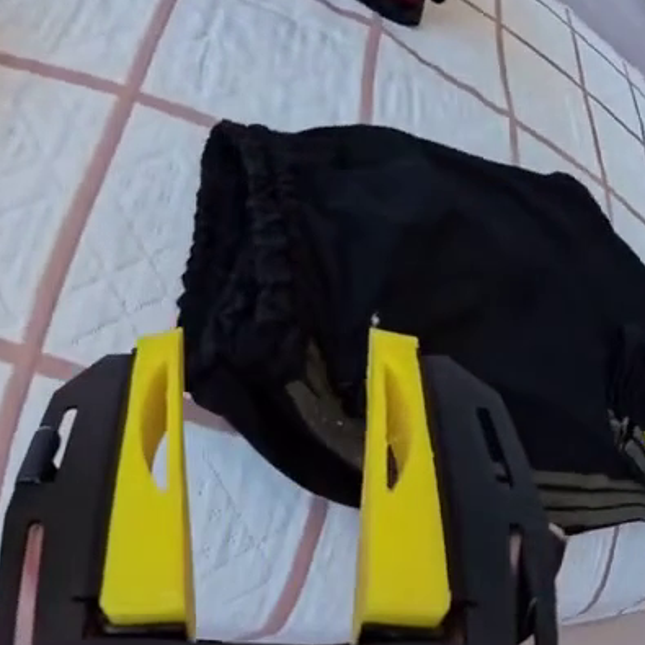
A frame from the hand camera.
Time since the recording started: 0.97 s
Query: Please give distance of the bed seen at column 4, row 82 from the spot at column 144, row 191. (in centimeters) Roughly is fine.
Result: 14
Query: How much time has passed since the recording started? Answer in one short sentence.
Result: 0.97 s have passed since the recording started.
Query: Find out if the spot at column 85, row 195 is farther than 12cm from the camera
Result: Yes
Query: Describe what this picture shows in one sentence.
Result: A gripper with two yellow fingers is reaching toward a black garment with a gathered waistband, lying on a pale quilted cover with pinkish lines.
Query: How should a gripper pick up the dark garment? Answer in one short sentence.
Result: Pinch a fold of the fabric gently and lift it slowly so it doesn't snag.
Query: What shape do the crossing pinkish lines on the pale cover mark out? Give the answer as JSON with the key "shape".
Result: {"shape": "rectangle"}
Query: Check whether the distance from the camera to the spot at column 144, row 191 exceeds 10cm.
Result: Yes
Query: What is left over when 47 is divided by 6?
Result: A remainder of 5
